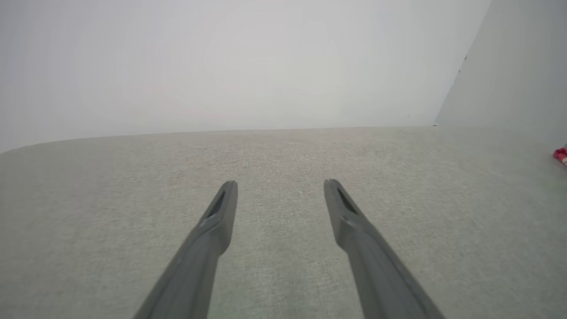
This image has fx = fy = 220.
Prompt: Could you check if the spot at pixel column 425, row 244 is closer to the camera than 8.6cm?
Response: nope

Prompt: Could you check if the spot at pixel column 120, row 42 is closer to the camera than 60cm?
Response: yep

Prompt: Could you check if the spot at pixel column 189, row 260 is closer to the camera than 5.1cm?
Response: nope

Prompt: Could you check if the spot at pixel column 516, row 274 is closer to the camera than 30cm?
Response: yep

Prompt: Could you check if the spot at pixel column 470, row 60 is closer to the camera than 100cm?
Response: yep

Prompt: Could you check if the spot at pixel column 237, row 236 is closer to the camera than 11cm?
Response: nope

